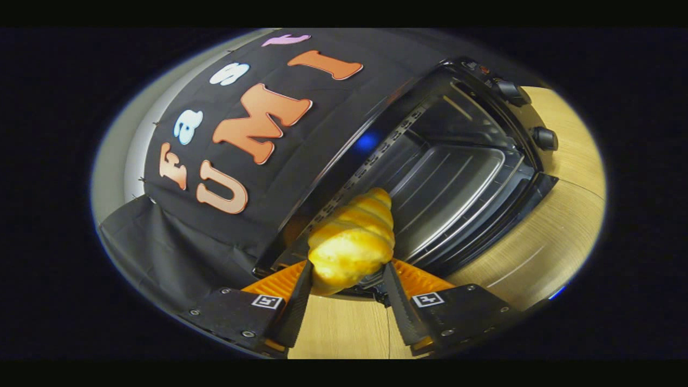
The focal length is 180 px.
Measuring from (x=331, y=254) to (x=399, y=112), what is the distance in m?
0.134

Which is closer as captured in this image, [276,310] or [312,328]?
[276,310]

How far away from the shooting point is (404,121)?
0.125 metres

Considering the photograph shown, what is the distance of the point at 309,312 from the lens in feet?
1.321

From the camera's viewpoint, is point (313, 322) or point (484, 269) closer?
point (484, 269)

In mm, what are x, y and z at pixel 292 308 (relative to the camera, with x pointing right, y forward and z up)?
(-29, 75, -72)

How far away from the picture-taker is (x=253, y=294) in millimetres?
73

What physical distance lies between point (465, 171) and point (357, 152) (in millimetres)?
167

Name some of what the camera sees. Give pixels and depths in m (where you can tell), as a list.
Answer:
- toaster oven [457, 161]
- metal tray [451, 188]
- croissant [352, 245]: 0.123 m
- wooden table [544, 248]

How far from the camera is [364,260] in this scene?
12.1 centimetres

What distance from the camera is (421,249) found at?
0.626ft

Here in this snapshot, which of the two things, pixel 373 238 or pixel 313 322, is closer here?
pixel 373 238

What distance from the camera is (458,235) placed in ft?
0.554

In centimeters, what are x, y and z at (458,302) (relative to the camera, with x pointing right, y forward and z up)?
(5.6, 5.6, -6.1)

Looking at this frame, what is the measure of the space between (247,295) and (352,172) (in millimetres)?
120

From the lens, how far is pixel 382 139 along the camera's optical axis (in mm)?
128

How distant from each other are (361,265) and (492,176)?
18.2 centimetres

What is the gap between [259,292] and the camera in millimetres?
85
